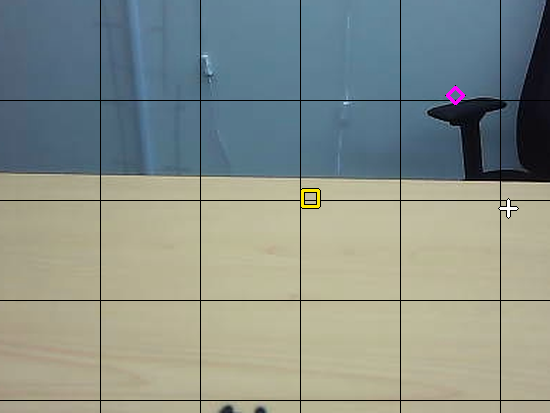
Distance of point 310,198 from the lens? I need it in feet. 2.4 feet
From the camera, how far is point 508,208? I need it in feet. 2.2 feet
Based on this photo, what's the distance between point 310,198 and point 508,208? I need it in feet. 0.7 feet
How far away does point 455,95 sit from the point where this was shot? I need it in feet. 6.3 feet
